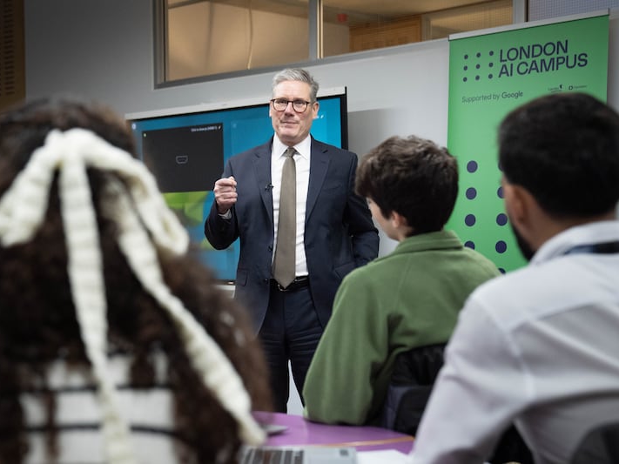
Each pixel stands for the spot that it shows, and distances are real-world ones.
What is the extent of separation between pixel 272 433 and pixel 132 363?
2.82 ft

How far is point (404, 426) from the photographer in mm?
1581

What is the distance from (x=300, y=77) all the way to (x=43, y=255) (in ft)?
8.59

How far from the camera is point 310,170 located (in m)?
3.21

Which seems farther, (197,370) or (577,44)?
(577,44)

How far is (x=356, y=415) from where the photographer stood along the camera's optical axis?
1649 mm

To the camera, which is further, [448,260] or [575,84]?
[575,84]

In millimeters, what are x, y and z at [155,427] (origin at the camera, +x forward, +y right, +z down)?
(794, -168, 213)

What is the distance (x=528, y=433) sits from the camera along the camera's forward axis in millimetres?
1125

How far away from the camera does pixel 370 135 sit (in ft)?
13.8

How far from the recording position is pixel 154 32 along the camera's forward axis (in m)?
5.18

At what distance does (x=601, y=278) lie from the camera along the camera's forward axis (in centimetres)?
105

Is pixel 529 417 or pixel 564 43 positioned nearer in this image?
pixel 529 417

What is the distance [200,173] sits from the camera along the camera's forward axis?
4.65m

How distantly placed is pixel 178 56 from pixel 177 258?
464 centimetres

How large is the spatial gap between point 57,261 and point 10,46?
5841 millimetres

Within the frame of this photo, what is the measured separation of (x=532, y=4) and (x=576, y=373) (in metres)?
3.15

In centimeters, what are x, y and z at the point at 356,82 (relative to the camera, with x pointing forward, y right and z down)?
(426, 28, -88)

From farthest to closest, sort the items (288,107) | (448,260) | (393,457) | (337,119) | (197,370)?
1. (337,119)
2. (288,107)
3. (448,260)
4. (393,457)
5. (197,370)

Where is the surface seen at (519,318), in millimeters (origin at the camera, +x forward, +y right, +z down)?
(1026, 297, 122)

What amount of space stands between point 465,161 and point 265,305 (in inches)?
54.6

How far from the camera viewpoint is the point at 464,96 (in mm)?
3755

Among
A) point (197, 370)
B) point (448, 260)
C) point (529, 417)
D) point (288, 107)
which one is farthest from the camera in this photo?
point (288, 107)
